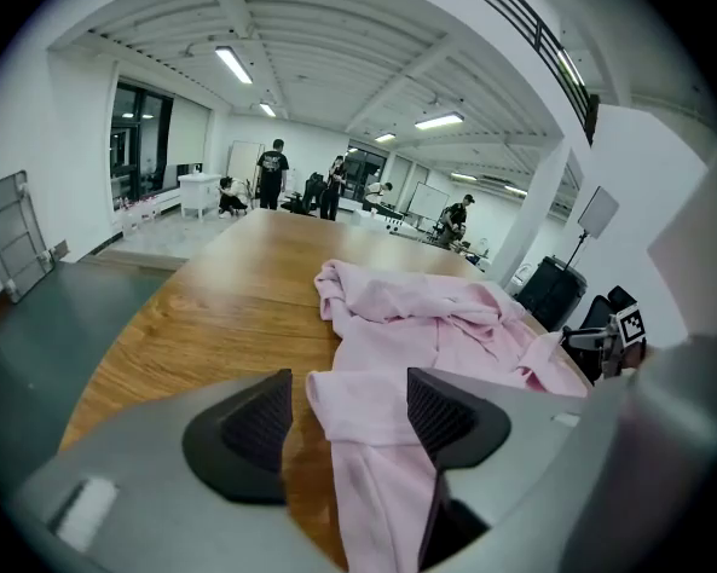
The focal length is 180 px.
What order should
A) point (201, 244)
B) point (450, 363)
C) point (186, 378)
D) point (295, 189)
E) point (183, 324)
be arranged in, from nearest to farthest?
1. point (186, 378)
2. point (183, 324)
3. point (450, 363)
4. point (201, 244)
5. point (295, 189)

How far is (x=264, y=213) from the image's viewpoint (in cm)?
58.0

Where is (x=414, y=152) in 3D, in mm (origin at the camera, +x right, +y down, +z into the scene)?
(1875, -4353, 5072)

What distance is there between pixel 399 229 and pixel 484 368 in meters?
4.241

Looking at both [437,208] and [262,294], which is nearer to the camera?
[262,294]

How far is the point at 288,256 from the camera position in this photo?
1.196 ft

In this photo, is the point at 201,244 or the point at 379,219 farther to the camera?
the point at 379,219

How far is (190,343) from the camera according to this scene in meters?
0.149

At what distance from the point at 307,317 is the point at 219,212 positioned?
4.509m

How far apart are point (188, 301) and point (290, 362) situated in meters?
0.169

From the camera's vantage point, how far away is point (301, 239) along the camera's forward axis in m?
0.457

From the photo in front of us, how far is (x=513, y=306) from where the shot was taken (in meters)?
0.397

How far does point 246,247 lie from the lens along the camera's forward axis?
0.347 metres

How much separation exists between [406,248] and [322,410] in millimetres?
619

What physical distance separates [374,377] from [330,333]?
8.4cm

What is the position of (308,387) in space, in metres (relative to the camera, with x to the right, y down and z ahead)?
(-0.046, 0.097, 0.158)

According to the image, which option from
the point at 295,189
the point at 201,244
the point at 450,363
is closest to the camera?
the point at 450,363

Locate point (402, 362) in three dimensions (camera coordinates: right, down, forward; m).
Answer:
(0.051, 0.088, 0.203)

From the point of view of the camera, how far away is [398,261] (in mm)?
515

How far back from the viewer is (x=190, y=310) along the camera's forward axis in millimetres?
181

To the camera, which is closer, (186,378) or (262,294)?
(186,378)

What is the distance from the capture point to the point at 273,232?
1.467 ft

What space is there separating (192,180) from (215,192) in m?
0.755
